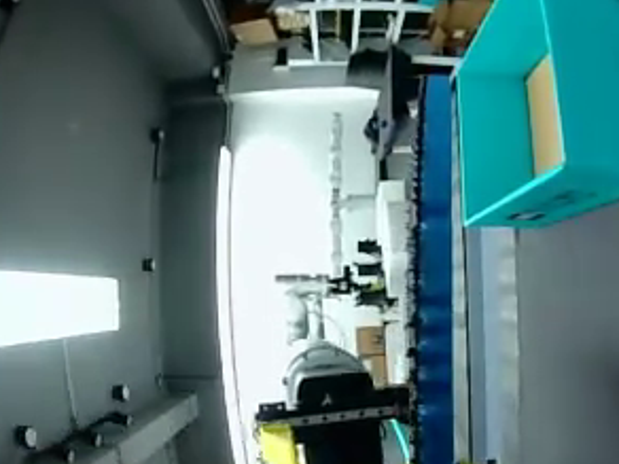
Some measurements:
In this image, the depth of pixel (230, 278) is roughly 482 centimeters.
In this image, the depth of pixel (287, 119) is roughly 492 centimeters.
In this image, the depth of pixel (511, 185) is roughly 72 centimeters.
